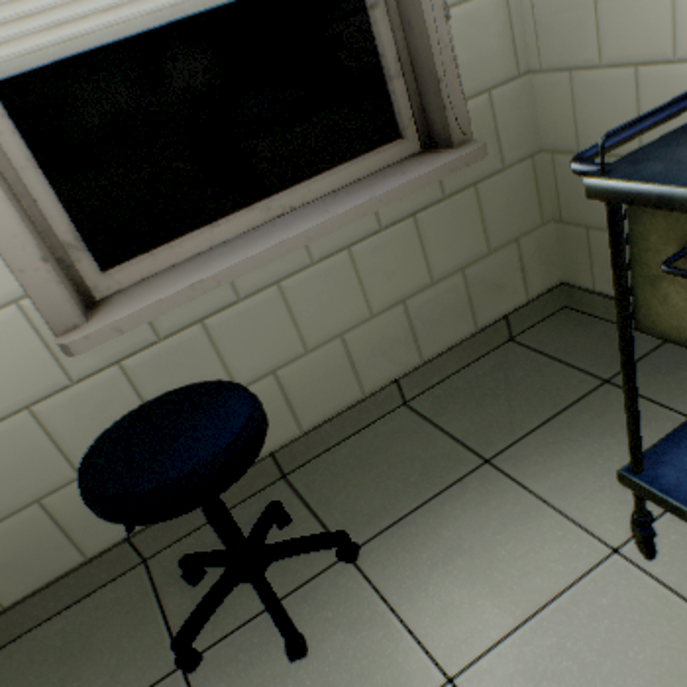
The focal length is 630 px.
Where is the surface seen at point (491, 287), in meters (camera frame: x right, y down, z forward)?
(0.55, -0.19, 2.29)

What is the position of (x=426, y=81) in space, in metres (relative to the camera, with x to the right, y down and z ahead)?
(0.27, -0.78, 2.00)

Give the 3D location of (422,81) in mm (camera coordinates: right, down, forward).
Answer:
(256, -786, 2018)

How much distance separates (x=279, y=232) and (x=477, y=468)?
895 mm

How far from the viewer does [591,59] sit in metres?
1.87

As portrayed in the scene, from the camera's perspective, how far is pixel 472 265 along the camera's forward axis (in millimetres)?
2225

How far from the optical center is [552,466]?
1718 millimetres

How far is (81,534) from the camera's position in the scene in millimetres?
1877

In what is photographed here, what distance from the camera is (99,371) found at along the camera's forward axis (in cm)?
178

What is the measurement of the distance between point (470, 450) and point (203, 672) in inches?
38.2

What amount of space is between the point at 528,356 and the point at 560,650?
1198mm

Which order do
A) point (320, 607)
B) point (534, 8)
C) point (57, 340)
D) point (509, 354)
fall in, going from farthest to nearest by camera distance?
point (509, 354), point (534, 8), point (57, 340), point (320, 607)

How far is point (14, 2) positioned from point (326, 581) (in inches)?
58.4

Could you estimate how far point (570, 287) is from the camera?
7.78 feet

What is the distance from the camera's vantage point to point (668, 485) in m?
1.18

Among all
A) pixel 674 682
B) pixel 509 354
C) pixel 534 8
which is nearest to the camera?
pixel 674 682

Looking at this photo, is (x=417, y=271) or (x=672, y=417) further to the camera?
(x=417, y=271)

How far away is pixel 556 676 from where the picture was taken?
3.90 ft

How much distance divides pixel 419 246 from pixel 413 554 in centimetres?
101

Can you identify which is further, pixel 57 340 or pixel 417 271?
pixel 417 271

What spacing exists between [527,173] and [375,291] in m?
0.69

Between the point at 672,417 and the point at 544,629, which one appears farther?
the point at 672,417

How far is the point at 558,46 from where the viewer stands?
196cm
